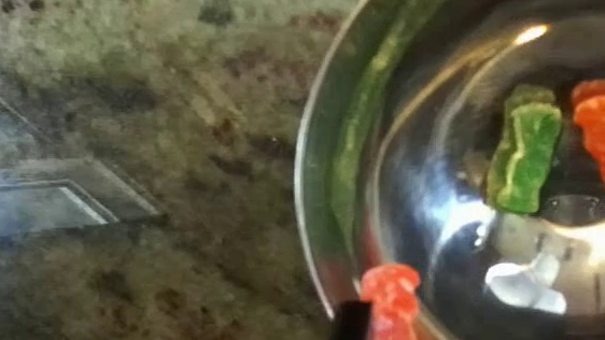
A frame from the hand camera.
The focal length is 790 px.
How far into the scene is the green gummy bear @ column 525, row 150, counting from the camera? Give it in inches. No need to be exact. Reply in plain English.
Answer: Looks like 8 in.
How far from the camera would you say the surface at column 228, row 230 is? Give it in inches. No need to be exact. Reply in plain English.
Answer: Its depth is about 10 in.
How far away from the viewer does the surface at column 122, row 257 sit? Give it in inches. No need to be exact. Reply in plain English.
Answer: 10 in, roughly.
Let me know the depth of the surface at column 229, row 78. Give it in inches. No need to be exact. Reply in plain English.
Answer: Estimated at 10 in.
Tell me the distance between the camera and the surface at column 432, row 71. Give it in inches. No need to be exact. Reply in plain English.
Answer: Approximately 8 in.
